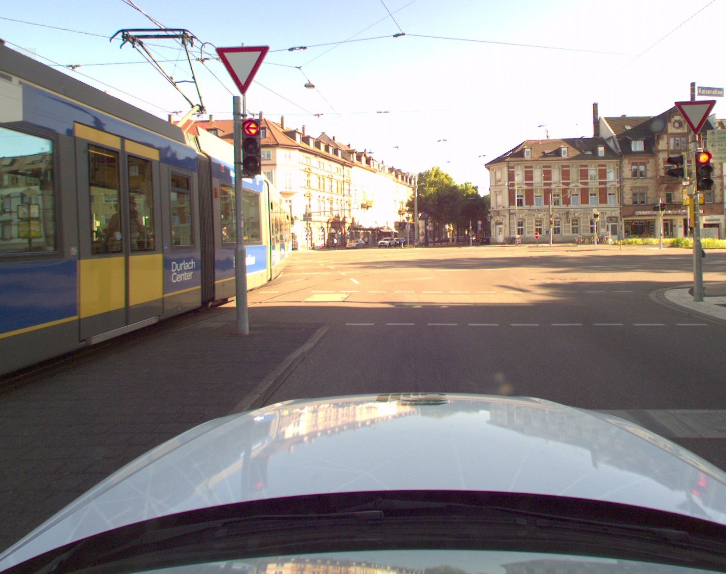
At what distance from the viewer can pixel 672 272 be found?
541 inches

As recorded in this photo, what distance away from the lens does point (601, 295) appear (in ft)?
31.7

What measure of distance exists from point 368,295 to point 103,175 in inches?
238

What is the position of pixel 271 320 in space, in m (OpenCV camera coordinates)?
(-1.50, 0.52, 7.52)

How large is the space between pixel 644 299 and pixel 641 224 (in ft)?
191

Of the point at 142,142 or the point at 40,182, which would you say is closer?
the point at 40,182

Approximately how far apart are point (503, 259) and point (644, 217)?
4424 centimetres

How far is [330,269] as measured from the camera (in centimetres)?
1850

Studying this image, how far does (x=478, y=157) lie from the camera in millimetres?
21399

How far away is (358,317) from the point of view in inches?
308

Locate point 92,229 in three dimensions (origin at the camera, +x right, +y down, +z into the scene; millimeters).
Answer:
(-3597, -797, 6067)

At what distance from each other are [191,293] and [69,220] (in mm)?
2629

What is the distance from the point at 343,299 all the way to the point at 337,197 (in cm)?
6352

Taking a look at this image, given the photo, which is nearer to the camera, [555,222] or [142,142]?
[142,142]

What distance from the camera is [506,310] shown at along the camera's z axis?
814cm

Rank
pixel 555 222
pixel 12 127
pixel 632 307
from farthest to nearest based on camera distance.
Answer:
pixel 555 222 > pixel 632 307 > pixel 12 127

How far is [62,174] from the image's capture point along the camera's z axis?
15.0 ft

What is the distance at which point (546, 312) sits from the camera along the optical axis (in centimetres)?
778

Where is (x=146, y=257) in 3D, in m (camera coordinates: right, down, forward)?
(-2.88, -0.42, 6.05)

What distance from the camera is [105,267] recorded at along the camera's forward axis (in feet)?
17.3

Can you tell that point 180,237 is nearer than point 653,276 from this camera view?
Yes

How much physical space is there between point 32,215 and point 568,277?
13.4 m

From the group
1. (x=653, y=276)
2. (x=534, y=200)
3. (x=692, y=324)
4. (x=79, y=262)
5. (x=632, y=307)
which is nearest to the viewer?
(x=79, y=262)
